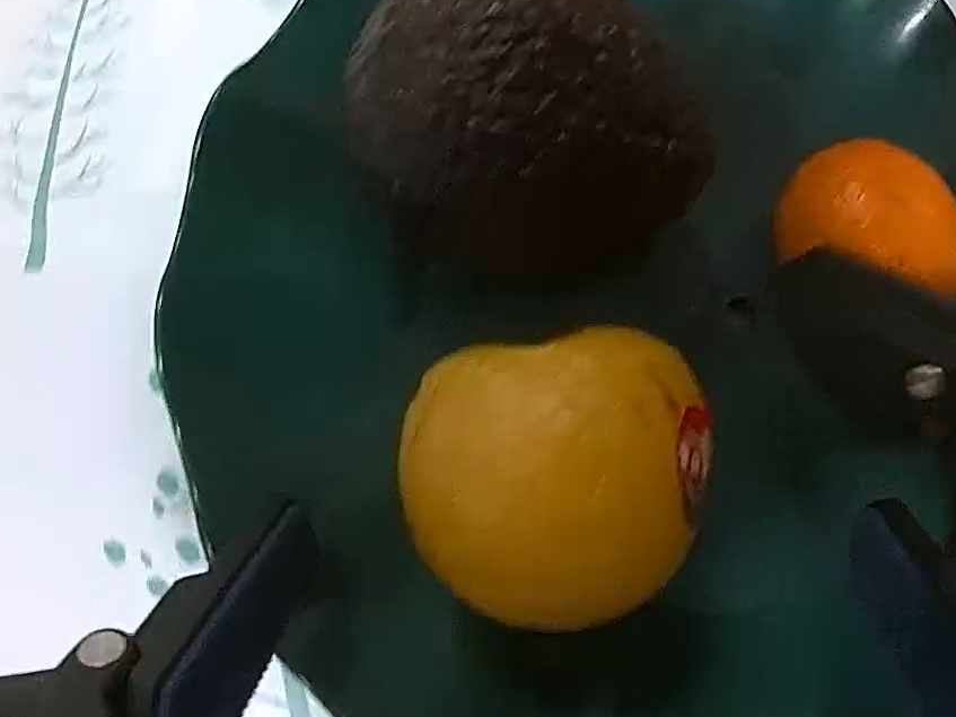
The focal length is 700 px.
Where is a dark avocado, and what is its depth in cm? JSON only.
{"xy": [531, 133], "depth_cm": 10.4}
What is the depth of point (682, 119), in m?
0.122
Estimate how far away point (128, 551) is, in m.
0.121
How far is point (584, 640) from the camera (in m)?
0.132
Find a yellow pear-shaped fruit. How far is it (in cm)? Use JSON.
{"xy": [550, 470], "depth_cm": 9.6}
